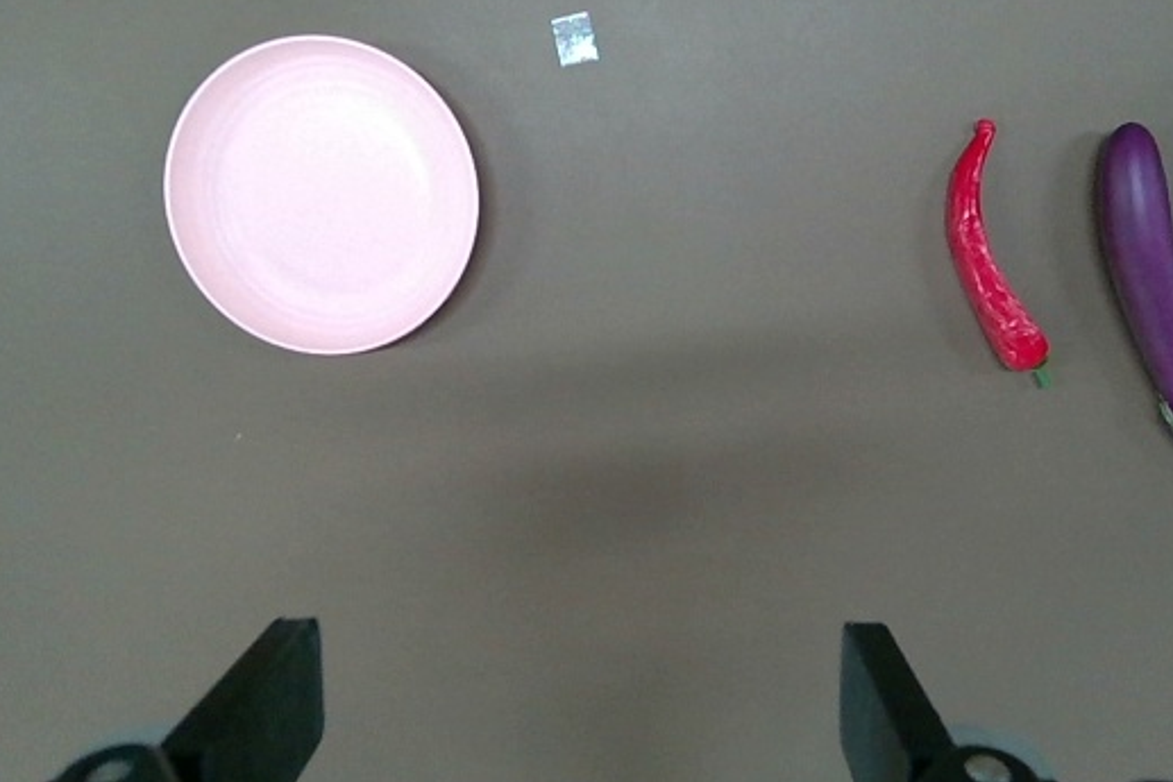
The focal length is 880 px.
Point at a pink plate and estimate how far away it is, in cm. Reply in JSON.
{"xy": [318, 168], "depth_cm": 55.9}
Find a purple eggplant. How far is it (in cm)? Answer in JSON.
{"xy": [1135, 209], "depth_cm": 52.9}
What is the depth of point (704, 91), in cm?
54.9
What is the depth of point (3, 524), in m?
0.616
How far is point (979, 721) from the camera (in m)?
0.622
